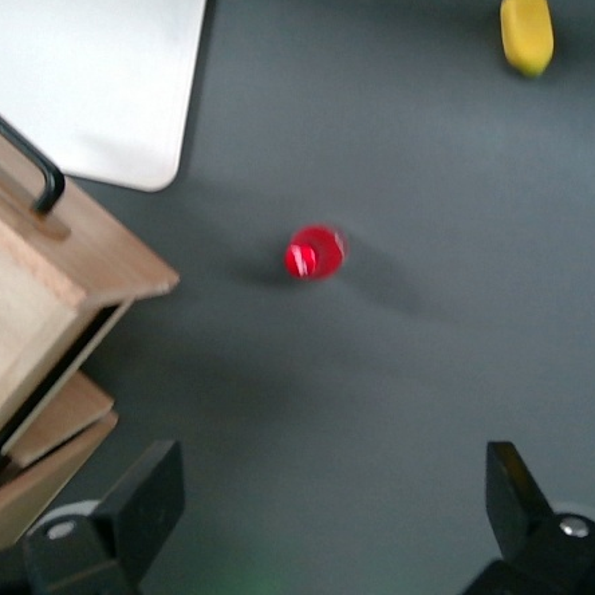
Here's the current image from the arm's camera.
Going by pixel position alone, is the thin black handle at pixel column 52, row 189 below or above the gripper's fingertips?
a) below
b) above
b
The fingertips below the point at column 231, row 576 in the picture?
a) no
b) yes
a
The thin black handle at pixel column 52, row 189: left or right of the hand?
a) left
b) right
a
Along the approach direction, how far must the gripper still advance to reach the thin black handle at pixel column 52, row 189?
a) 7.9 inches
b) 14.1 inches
a
